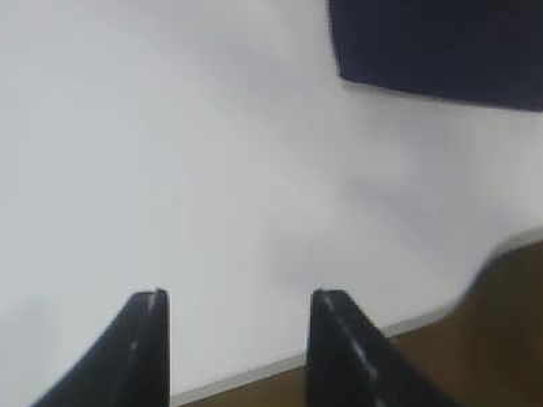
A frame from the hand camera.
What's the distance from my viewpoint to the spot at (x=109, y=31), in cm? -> 47.0 centimetres
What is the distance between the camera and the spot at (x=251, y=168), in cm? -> 40.0 centimetres
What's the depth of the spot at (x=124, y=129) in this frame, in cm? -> 41.7 centimetres
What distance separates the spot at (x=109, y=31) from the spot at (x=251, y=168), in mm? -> 162 millimetres
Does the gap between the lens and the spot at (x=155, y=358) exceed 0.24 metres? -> no
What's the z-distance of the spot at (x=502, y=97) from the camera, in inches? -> 16.7 inches
